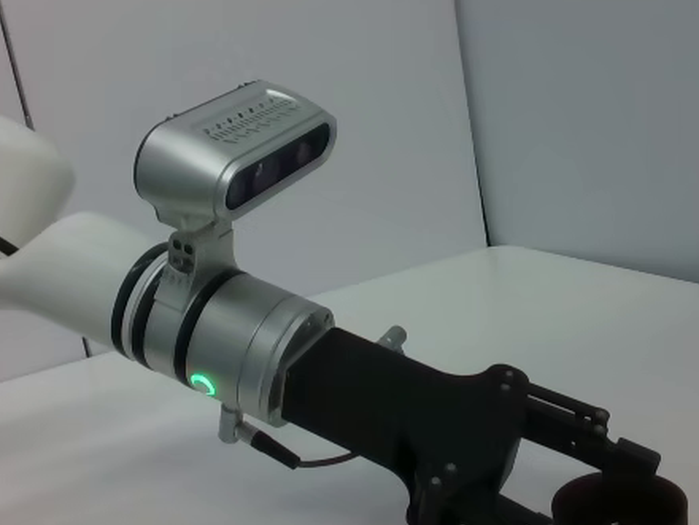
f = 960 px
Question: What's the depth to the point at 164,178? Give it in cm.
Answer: It's 37.1cm away.

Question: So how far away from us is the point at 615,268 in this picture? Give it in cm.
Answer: 81.3cm, roughly.

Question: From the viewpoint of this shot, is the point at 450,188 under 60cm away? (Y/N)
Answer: N

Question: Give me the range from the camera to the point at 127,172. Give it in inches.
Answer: The camera is 32.1in from the point at 127,172.

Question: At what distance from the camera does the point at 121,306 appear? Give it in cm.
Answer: It's 42.1cm away.

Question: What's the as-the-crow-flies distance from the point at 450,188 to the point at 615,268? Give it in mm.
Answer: Around 197mm, point to point.

